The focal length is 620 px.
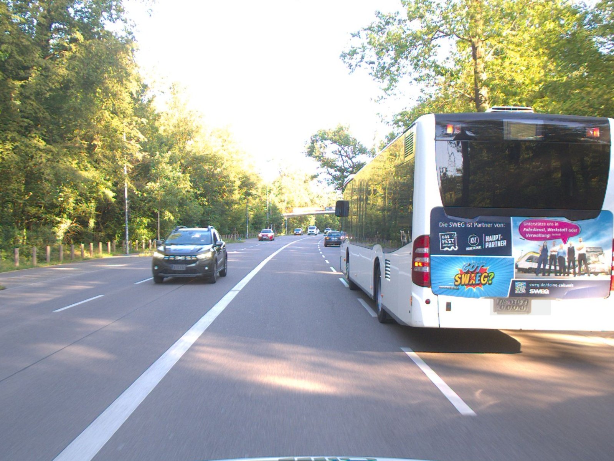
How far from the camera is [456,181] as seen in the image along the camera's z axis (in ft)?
21.7

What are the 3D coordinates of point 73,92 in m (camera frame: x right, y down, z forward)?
(-11.27, -6.34, 29.66)

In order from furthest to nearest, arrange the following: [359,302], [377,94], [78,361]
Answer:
[377,94] → [359,302] → [78,361]

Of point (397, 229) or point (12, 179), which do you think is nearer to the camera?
point (397, 229)

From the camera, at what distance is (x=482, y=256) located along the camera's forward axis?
6.63m

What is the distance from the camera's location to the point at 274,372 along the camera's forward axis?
6.91 metres

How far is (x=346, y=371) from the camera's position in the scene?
7.03 meters

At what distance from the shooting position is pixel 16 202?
97.4ft

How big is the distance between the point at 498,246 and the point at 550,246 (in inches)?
22.3

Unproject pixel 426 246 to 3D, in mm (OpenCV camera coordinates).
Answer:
(1366, 170, 7143)

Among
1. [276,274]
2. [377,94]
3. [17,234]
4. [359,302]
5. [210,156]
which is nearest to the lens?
[359,302]

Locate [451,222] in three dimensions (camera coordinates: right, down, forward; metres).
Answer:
(1.54, -0.08, 6.63)

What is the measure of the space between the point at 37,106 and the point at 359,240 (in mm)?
23494

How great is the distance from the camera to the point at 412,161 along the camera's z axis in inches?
320

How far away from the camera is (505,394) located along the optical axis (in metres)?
6.22

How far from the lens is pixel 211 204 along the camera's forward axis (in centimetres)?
6928

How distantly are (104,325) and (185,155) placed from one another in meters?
56.2

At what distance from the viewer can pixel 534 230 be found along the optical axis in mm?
6644

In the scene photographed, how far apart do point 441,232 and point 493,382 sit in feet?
5.27

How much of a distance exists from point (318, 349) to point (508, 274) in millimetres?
2787

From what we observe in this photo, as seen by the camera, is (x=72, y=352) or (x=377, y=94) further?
(x=377, y=94)

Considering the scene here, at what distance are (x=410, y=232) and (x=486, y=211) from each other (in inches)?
57.3

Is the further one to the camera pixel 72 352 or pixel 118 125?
pixel 118 125
